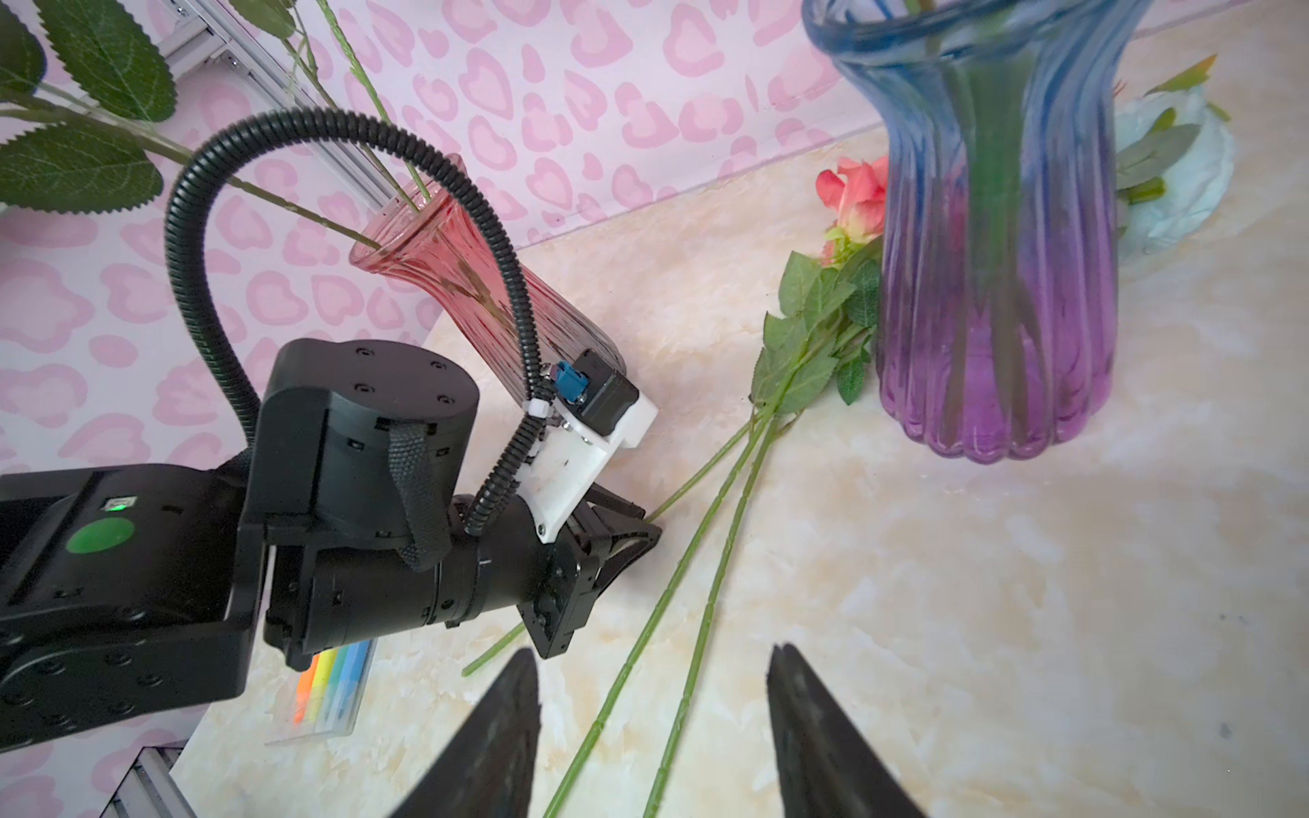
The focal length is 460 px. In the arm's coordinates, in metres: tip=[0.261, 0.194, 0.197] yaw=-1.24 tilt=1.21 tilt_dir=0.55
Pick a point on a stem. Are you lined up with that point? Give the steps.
Stem: pixel (770, 433)
Spot straight below the gripper: (840, 746)
Offset right in the image ≈ -0.003 m
Offset up in the image ≈ 0.174 m
Image right, in the arm's axes = (cos(yaw), sin(yaw)) = (cos(-1.24), sin(-1.24)) = (0.325, -0.946)
Image up, in the arm's axes = (-sin(yaw), cos(yaw)) = (0.946, 0.325)
Move = offset right × image right + offset up × image up = -0.003 × (0.325, -0.946) + 0.174 × (0.946, 0.325) = (0.164, 0.059) m
Target = tip + move = (0.261, 0.194) + (0.164, 0.059) = (0.425, 0.253) m
Length of the move = √(0.164² + 0.059²) = 0.174 m
Lined up (within 0.02 m)? 0.174 ≥ 0.02, so no
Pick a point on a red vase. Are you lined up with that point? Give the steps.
Red vase: pixel (433, 253)
Spot straight below the gripper: (840, 746)
Offset right in the image ≈ -0.152 m
Offset up in the image ≈ 0.241 m
Image right, in the arm's axes = (cos(yaw), sin(yaw)) = (cos(-1.24), sin(-1.24)) = (0.325, -0.946)
Image up, in the arm's axes = (-sin(yaw), cos(yaw)) = (0.946, 0.325)
Move = offset right × image right + offset up × image up = -0.152 × (0.325, -0.946) + 0.241 × (0.946, 0.325) = (0.179, 0.222) m
Target = tip + move = (0.261, 0.194) + (0.179, 0.222) = (0.440, 0.416) m
Length of the move = √(0.179² + 0.222²) = 0.285 m
Lined up (within 0.02 m)? 0.285 ≥ 0.02, so no
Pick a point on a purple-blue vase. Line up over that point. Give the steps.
Purple-blue vase: pixel (984, 78)
Spot straight below the gripper: (840, 746)
Offset right in the image ≈ 0.108 m
Offset up in the image ≈ 0.118 m
Image right, in the arm's axes = (cos(yaw), sin(yaw)) = (cos(-1.24), sin(-1.24)) = (0.325, -0.946)
Image up, in the arm's axes = (-sin(yaw), cos(yaw)) = (0.946, 0.325)
Move = offset right × image right + offset up × image up = 0.108 × (0.325, -0.946) + 0.118 × (0.946, 0.325) = (0.147, -0.064) m
Target = tip + move = (0.261, 0.194) + (0.147, -0.064) = (0.408, 0.130) m
Length of the move = √(0.147² + (-0.064)²) = 0.160 m
Lined up before moving (within 0.02 m)? 0.160 ≥ 0.02, so no
